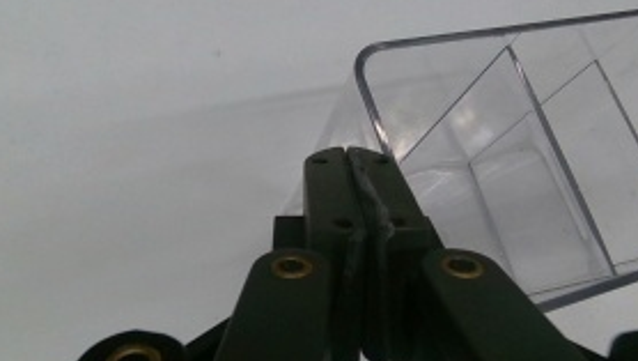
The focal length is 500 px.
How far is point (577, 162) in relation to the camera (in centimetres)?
23.7

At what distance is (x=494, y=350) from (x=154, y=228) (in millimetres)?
149

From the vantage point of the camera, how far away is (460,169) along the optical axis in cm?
22.1

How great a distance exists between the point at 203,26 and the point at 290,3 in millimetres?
43

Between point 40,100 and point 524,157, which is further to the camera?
point 524,157

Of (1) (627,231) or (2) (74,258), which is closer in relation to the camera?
(2) (74,258)

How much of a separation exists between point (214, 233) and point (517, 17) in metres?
0.194

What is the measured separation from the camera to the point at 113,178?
0.613ft

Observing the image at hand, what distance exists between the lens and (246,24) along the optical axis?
225mm

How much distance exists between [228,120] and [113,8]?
0.071 m

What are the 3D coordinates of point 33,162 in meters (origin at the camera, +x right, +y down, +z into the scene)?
(-0.106, -0.007, 0.183)

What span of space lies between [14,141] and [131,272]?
6.7cm

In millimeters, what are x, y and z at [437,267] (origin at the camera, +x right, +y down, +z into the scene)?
(18, 13, 76)

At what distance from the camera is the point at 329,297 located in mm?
71

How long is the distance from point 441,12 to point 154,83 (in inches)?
5.72

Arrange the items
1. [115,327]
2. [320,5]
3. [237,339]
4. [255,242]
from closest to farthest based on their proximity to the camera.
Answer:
[237,339] → [115,327] → [255,242] → [320,5]

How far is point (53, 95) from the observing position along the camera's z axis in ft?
0.634

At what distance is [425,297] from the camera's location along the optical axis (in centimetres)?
7.5

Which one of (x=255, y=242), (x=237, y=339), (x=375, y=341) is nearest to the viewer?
(x=237, y=339)

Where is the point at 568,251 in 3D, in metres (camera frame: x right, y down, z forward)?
(0.108, 0.031, 0.217)

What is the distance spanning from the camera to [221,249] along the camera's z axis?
0.611ft

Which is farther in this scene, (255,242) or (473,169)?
(473,169)

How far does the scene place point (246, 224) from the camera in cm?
19.2
